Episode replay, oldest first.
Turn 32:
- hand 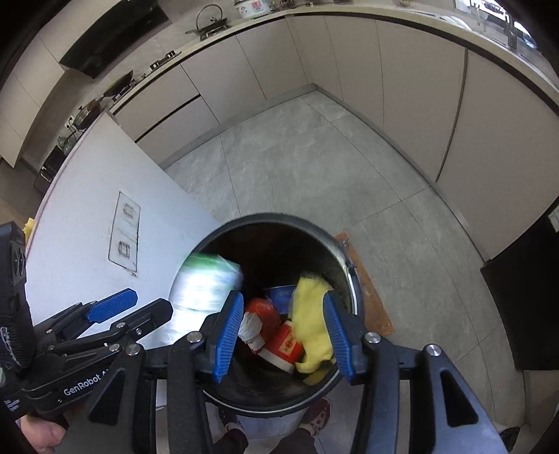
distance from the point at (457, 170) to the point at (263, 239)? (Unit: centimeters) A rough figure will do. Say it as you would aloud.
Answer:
eighty-four centimetres
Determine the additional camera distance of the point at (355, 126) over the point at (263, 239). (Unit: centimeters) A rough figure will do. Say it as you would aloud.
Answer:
ninety-one centimetres
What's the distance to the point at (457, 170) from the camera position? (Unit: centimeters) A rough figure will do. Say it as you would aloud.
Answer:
sixty-one centimetres
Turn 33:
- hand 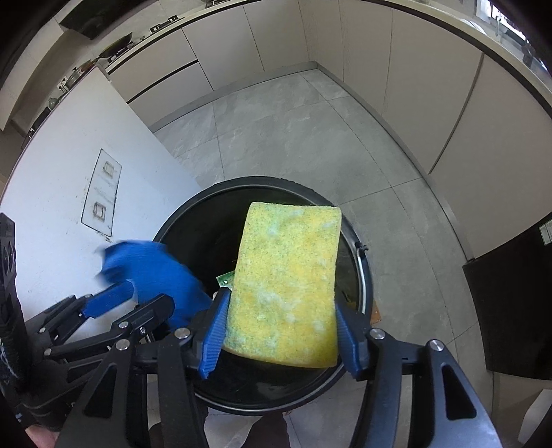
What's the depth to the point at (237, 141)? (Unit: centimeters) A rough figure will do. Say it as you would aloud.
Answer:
one hundred eighteen centimetres
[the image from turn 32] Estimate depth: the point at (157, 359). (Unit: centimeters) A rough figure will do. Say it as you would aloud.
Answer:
six centimetres
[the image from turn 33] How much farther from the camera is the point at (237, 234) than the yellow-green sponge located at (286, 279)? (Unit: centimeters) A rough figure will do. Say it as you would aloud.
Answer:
eighteen centimetres
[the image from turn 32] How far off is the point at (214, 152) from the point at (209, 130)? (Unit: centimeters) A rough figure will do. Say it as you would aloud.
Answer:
twenty-seven centimetres
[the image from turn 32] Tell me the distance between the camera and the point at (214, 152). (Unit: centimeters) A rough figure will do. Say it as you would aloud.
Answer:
one hundred fifty-two centimetres
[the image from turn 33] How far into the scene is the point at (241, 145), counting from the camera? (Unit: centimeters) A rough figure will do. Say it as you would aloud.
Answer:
one hundred sixteen centimetres
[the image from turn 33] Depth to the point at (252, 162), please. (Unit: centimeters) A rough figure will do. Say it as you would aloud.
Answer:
one hundred ten centimetres
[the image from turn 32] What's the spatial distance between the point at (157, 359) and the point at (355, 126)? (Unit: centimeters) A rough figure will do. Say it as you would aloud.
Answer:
one hundred forty-eight centimetres
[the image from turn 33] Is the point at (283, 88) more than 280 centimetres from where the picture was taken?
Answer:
no
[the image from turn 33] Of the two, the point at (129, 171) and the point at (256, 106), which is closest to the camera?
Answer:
the point at (129, 171)
